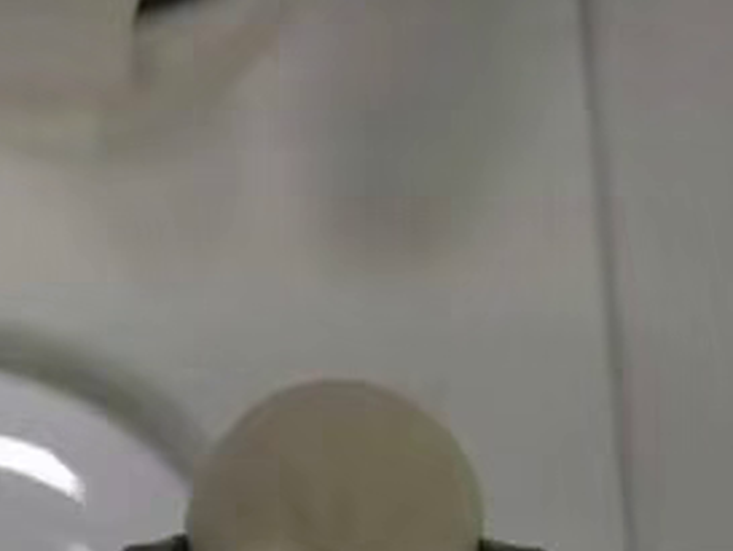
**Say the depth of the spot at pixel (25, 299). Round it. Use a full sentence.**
From the lens, the spot at pixel (25, 299) is about 0.40 meters away.

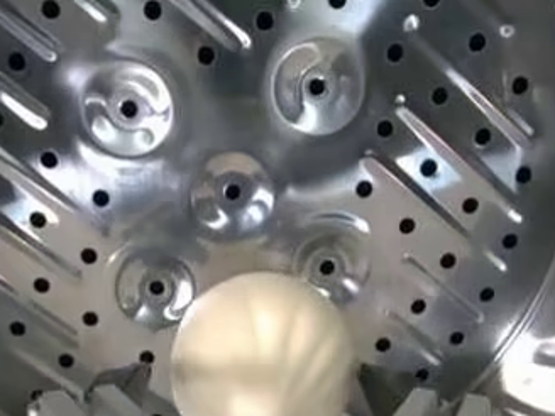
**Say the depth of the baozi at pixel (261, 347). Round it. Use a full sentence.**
From the lens, the baozi at pixel (261, 347) is about 0.23 meters away.

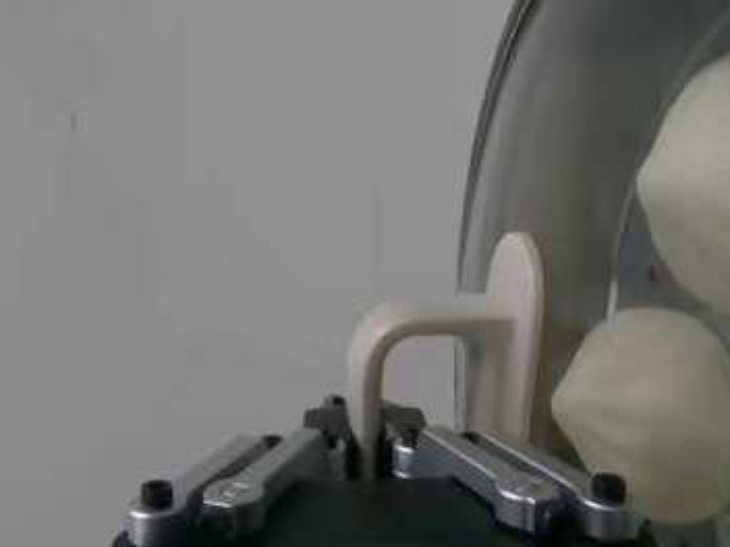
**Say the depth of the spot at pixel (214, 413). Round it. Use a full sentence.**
From the lens, the spot at pixel (214, 413) is about 0.48 meters away.

